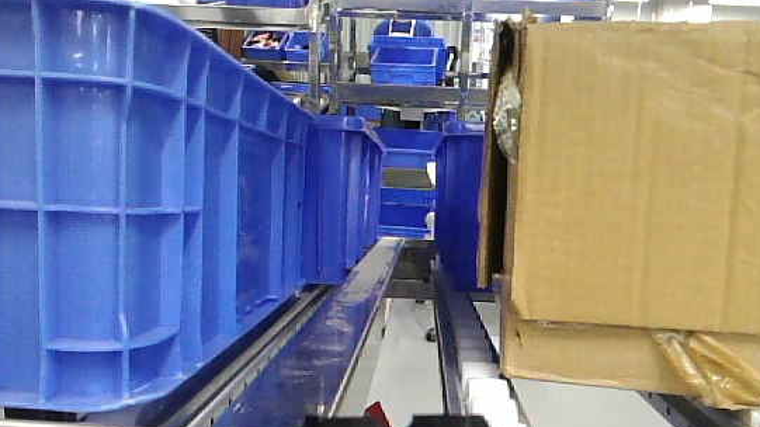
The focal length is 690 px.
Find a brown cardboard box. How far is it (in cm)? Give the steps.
Pixel: (660, 188)
Edges: (667, 23), (667, 392)
Size in pixels = 392 - 23 = 369 px
Physical size ≈ 19.4 cm
Distance = focal length × physical size / size in pixels = 690 × 19.4 / 369 = 36.3 cm
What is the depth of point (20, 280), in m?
0.279
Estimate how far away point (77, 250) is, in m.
0.278
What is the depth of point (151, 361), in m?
0.308
